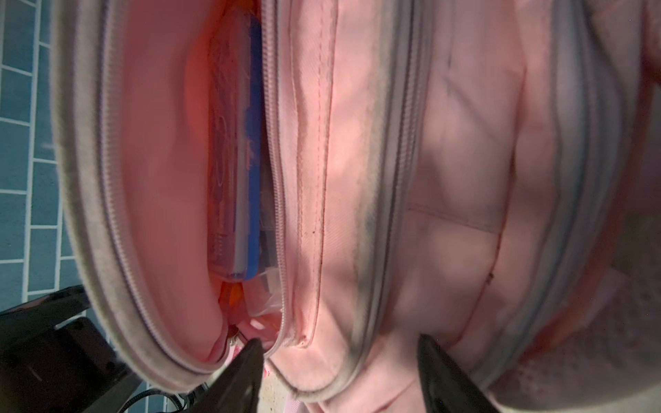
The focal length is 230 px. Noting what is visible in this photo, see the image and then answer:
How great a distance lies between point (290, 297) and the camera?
12.3cm

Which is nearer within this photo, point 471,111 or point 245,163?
point 471,111

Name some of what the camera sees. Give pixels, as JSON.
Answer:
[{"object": "open zip", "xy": [277, 179]}]

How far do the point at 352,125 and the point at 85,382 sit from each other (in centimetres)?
23.6

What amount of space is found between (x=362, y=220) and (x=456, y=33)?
0.220 feet

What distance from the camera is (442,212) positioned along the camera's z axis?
9.5cm

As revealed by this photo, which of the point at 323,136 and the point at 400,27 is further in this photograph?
the point at 323,136

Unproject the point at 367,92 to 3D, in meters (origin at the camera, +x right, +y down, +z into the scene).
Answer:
(0.011, -0.040, 0.081)

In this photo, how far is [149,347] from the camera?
0.311 feet

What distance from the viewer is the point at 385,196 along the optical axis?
8.7 cm

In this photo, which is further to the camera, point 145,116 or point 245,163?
point 245,163

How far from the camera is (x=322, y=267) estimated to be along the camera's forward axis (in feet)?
0.363

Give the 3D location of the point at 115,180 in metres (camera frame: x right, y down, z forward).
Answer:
(-0.075, -0.011, 0.079)

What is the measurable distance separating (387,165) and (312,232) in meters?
0.046

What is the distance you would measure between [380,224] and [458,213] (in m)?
0.032

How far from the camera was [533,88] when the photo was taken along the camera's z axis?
0.240ft

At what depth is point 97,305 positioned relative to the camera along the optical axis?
0.282ft

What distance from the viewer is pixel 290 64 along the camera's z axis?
0.093 meters
